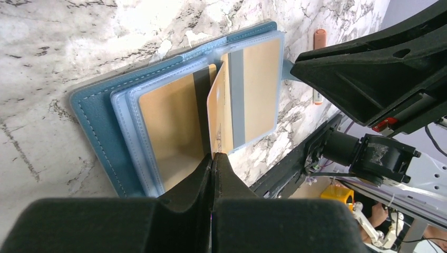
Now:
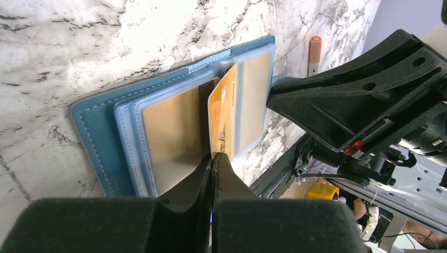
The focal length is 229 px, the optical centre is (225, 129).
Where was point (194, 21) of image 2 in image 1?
[190, 7]
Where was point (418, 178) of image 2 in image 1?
[436, 175]
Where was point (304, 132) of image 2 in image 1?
[313, 129]
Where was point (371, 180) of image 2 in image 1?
[384, 178]
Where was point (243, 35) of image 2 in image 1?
[241, 23]
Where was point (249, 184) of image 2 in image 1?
[254, 180]
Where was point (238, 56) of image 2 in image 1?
[236, 43]
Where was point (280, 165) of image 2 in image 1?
[288, 162]
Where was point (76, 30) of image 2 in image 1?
[73, 8]
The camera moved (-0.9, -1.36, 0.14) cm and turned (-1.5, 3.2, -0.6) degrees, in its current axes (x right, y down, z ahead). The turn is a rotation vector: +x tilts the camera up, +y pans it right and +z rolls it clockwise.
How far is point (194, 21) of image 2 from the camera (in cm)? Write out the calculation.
Same point in image 1: (190, 7)
Lens distortion: small
Without the rotation = (190, 7) rotated by (1.5, -3.2, 0.6) degrees = (178, -3)
Shift in y = -3 - 21 = -24 px
Pixels from centre = -3 - 129 = -132 px
Depth = (focal length × move down - pixels from centre × move ahead) / shift = (229 × (-1.36) - (-132) × 0.14) / (-24) = (-311.44 - (-18.48)) / (-24) = -292.96 / (-24) = 12.2 cm
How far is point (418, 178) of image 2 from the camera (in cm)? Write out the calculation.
Same point in image 1: (436, 175)
Lens distortion: small
Without the rotation = (436, 175) rotated by (1.5, -3.2, 0.6) degrees = (412, 169)
Shift in y = 169 - 178 = -9 px, too small to triangulate
Estimated depth ≈ 37.2 cm
